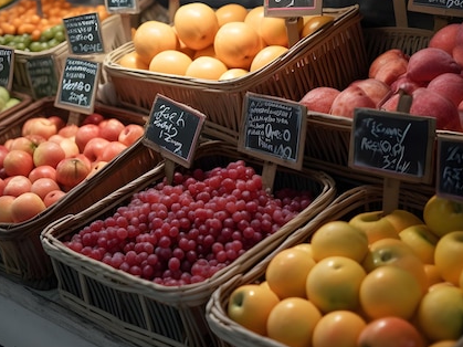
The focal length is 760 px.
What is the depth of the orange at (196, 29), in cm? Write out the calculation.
Opposite edges: (197, 2), (197, 51)
True span ≈ 13.6 cm
Span in pixels = 51 − 2 = 49 px
Distance from the camera = focal length × true span / span in pixels = 760 × 13.6 / 49 = 210.9 cm
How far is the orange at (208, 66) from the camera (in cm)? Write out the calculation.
Opposite edges: (188, 65), (227, 70)
True span ≈ 10.1 cm
Span in pixels = √((227 − 188)² + (70 − 65)²) = 39 px
Distance from the camera = focal length × true span / span in pixels = 760 × 10.1 / 39 = 196.8 cm
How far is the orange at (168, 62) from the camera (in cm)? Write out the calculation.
Opposite edges: (151, 59), (189, 65)
True span ≈ 10.5 cm
Span in pixels = √((189 − 151)² + (65 − 59)²) = 38 px
Distance from the camera = focal length × true span / span in pixels = 760 × 10.5 / 38 = 210.0 cm
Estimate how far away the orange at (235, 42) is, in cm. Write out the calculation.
Opposite edges: (213, 46), (263, 46)
True span ≈ 13.1 cm
Span in pixels = 263 − 213 = 50 px
Distance from the camera = focal length × true span / span in pixels = 760 × 13.1 / 50 = 199.1 cm
